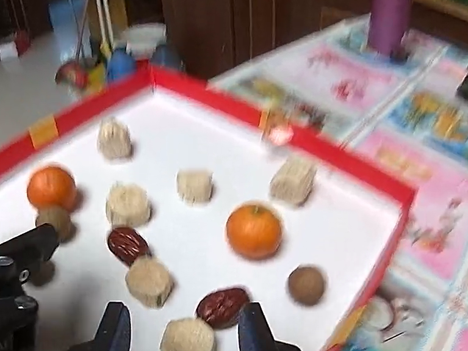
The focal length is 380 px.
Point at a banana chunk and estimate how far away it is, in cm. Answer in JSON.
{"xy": [188, 342], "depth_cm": 16.7}
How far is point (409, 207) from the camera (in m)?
0.204
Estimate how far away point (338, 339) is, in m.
0.156
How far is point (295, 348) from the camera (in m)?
0.095
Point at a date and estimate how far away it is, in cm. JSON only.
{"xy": [222, 307], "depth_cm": 17.8}
